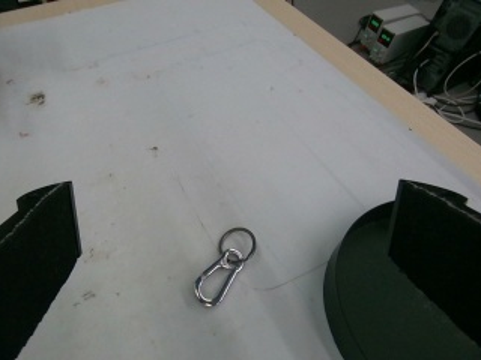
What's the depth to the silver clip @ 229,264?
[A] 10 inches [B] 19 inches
A
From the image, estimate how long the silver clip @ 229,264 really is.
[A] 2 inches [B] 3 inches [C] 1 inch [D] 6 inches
A
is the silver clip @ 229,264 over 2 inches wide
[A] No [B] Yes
A
